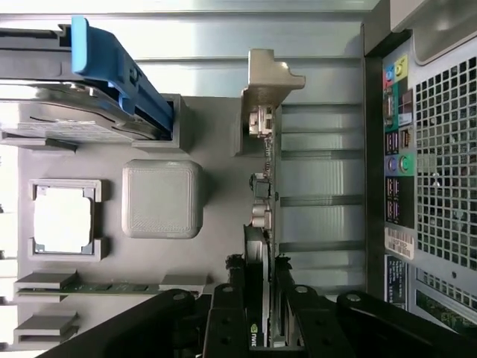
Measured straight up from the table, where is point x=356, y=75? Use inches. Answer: 0.0 in.
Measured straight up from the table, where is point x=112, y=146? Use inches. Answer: 0.0 in.
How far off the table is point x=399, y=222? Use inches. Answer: 1.5 in.
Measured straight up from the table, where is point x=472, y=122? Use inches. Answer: 4.1 in.
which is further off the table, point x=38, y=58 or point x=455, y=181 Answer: Point x=38, y=58.
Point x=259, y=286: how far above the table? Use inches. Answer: 4.3 in.
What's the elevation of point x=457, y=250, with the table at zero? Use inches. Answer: 3.6 in.
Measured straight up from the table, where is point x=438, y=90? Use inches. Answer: 3.1 in.
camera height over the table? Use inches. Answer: 9.8 in.
